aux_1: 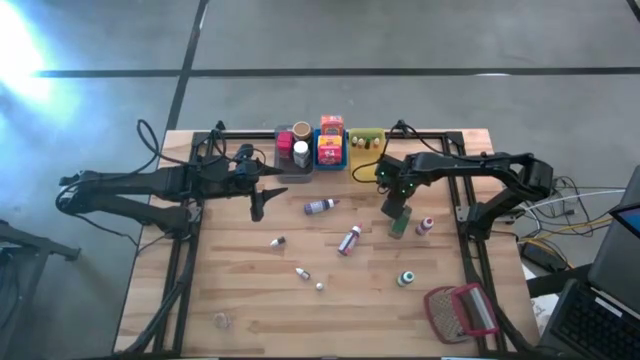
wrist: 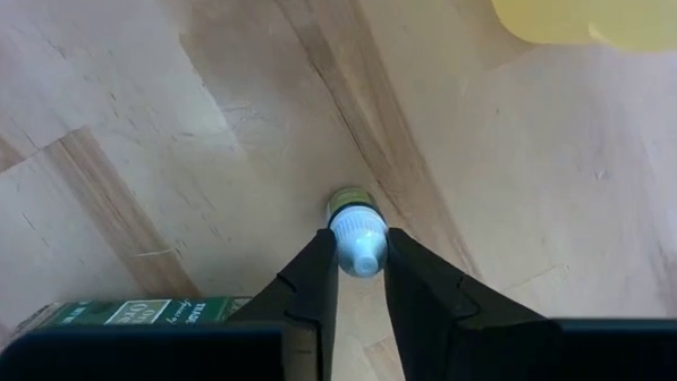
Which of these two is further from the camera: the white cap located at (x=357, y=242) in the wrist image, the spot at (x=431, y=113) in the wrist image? the spot at (x=431, y=113) in the wrist image
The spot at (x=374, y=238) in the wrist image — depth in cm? 10.0 cm
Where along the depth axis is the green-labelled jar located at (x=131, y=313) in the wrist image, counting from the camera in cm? 12.9 cm
